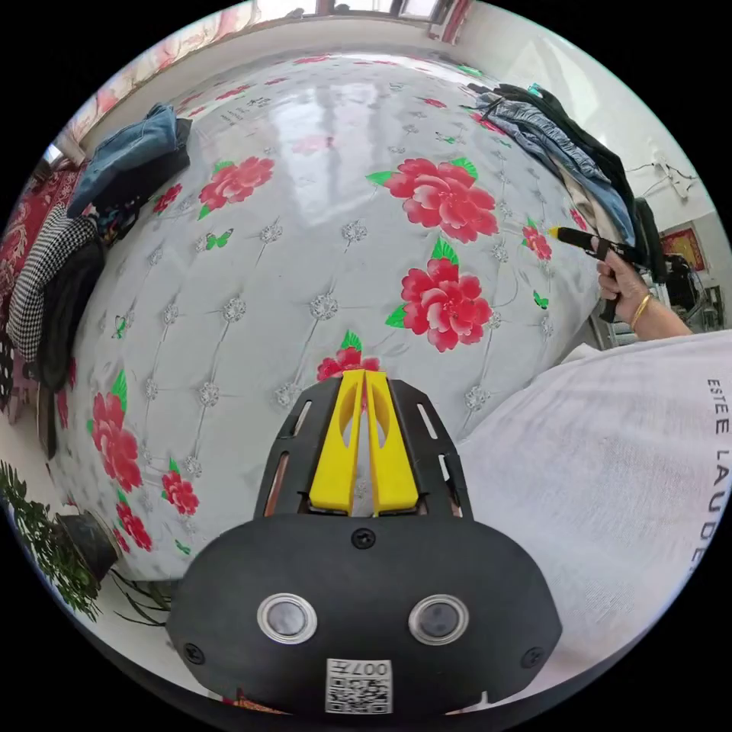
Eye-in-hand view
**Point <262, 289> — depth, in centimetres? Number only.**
27.4

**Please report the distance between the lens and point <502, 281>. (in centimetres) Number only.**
30.7

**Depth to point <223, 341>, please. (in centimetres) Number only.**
26.8

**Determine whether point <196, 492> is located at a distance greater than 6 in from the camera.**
Yep

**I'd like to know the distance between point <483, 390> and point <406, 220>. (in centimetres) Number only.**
29.3

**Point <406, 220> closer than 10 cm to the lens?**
Nope

